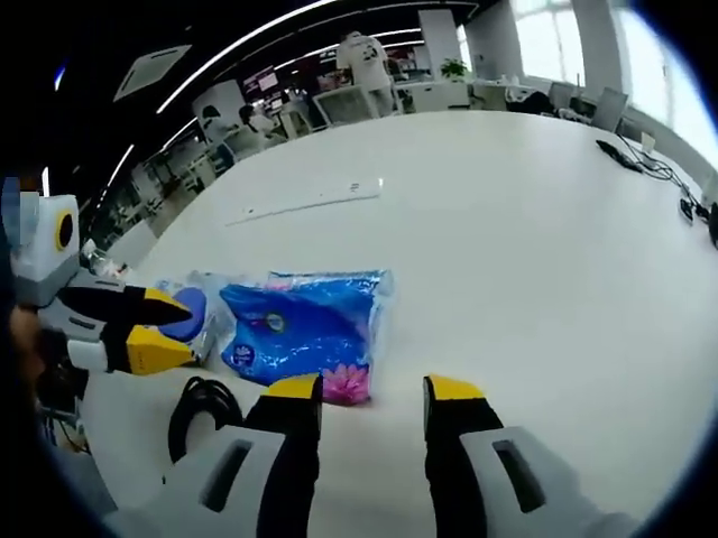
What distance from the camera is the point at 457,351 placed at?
0.145m

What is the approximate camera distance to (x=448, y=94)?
2.066 meters

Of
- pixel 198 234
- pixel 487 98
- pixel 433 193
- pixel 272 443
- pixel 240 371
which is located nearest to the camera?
pixel 272 443

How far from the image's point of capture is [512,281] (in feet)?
0.553

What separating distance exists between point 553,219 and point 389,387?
9.62 inches

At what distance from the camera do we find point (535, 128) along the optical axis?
435 millimetres

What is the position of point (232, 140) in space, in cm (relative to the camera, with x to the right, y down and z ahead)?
(-166.1, -160.6, 218.0)

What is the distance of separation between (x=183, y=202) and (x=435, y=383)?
560.7 centimetres

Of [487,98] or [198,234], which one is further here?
[487,98]

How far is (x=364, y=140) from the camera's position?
0.524 m

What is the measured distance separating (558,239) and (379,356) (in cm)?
20.8

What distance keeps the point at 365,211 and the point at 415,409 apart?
22.8cm

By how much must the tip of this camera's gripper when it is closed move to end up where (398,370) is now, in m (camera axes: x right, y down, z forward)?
(0.008, 0.009, 0.019)

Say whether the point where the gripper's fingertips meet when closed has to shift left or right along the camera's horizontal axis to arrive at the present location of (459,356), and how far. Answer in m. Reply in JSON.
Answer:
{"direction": "right", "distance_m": 0.048}

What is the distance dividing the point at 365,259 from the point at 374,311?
0.083m

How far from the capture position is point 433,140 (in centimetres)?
42.6

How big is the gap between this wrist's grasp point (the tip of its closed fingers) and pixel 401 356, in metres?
0.027

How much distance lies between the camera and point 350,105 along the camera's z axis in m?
1.440

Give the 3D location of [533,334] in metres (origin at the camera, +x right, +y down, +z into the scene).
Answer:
(0.116, 0.044, 0.135)

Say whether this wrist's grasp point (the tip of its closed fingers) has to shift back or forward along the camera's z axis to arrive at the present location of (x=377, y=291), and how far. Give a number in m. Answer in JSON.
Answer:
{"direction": "forward", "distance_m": 0.037}

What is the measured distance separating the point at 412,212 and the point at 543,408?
23.2 centimetres

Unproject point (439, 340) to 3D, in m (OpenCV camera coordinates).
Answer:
(0.048, 0.046, 0.154)

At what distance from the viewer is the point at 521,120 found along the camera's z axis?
1.630 feet

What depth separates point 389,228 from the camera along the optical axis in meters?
0.251

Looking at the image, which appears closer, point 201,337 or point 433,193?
point 201,337

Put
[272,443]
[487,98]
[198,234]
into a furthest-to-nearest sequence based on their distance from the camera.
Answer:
[487,98]
[198,234]
[272,443]

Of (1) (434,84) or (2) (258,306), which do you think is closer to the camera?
(2) (258,306)
